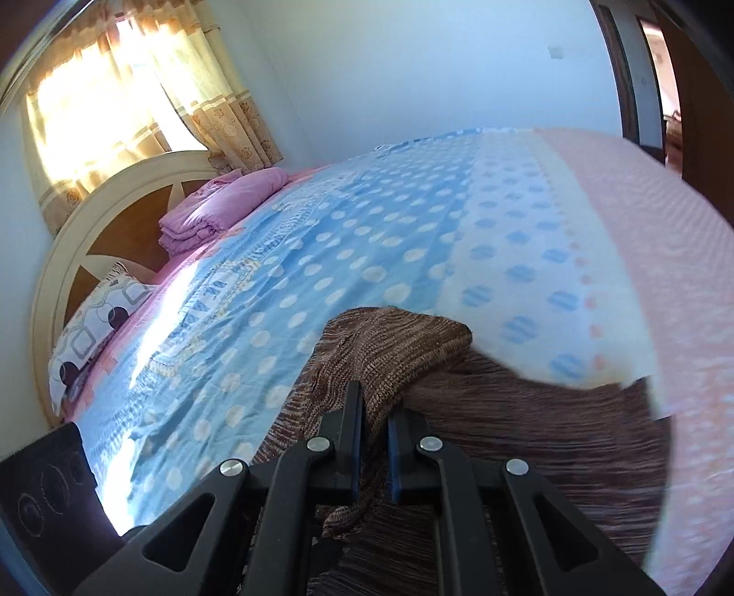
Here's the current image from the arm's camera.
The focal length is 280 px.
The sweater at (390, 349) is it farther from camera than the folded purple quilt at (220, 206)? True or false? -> False.
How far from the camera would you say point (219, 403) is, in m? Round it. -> Approximately 0.29 meters.
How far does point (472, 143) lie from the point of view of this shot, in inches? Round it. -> Approximately 29 inches.
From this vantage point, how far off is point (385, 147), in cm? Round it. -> Approximately 113 centimeters.
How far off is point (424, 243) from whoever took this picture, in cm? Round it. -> Approximately 37 centimeters.
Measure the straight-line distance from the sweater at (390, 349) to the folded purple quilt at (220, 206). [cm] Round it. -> Approximately 109 centimeters.
